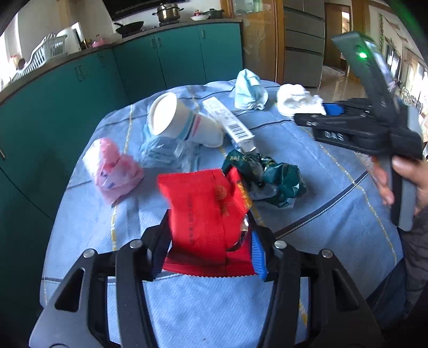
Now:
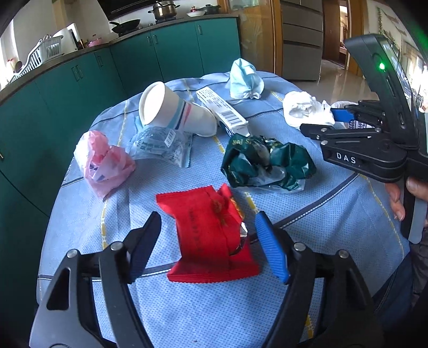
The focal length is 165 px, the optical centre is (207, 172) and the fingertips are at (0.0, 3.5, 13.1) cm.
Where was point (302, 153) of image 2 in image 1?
[294, 173]
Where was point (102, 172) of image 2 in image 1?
[112, 180]
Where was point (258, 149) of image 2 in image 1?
[253, 166]
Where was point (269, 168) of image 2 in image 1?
[262, 185]
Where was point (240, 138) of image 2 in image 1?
[237, 155]
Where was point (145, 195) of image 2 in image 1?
[154, 203]
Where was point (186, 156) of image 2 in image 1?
[193, 165]
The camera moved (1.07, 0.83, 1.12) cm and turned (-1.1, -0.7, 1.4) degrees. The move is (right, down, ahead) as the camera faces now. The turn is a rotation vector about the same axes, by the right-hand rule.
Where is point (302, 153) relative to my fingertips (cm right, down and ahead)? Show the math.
In image 1: (294, 173)
Lens distortion: too large to triangulate
Depth ≈ 12.0 cm
Right of the camera ≈ 7.8 cm
Down from the camera ≈ -1.6 cm
From the fingertips = (right, down, depth) − fingertips = (7.8, -1.6, 12.0) − (0.0, 3.5, 13.1) = (7.8, -5.1, -1.1) cm
Is that point where the fingertips would close? no
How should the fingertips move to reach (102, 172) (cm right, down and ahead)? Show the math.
In image 1: (112, 180)
Lens distortion: too large to triangulate
Depth ≈ 15.3 cm
Right of the camera ≈ -11.5 cm
Down from the camera ≈ 0.1 cm
From the fingertips = (right, down, depth) − fingertips = (-11.5, 0.1, 15.3) − (0.0, 3.5, 13.1) = (-11.5, -3.4, 2.2) cm
Is that point where the fingertips would close? no
